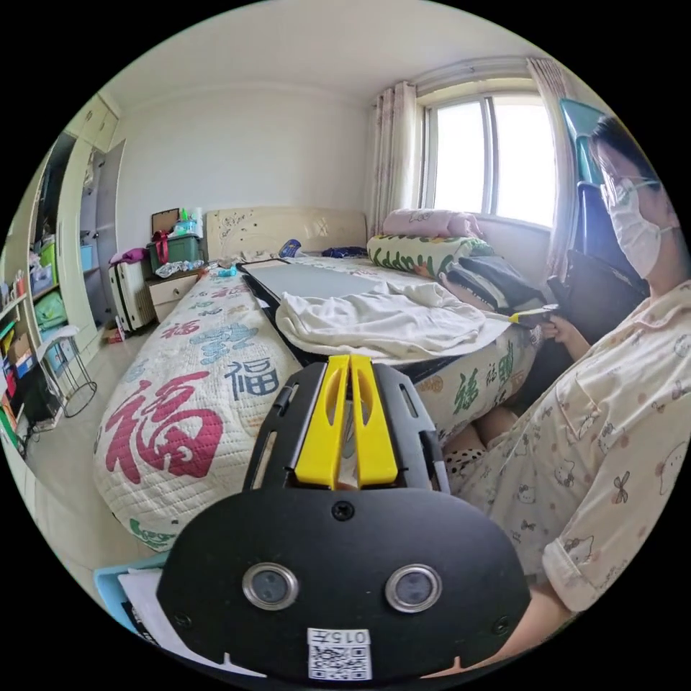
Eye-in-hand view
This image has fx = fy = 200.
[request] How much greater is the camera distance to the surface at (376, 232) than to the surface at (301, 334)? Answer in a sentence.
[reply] The surface at (376, 232) sits deeper in the scene than the surface at (301, 334), by 8.3 ft.
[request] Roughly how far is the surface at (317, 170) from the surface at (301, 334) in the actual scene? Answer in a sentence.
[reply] The vector from the surface at (317, 170) to the surface at (301, 334) has a length of 12.0 ft.
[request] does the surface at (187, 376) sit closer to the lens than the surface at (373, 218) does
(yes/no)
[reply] yes
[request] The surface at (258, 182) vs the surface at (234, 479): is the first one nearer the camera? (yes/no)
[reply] no
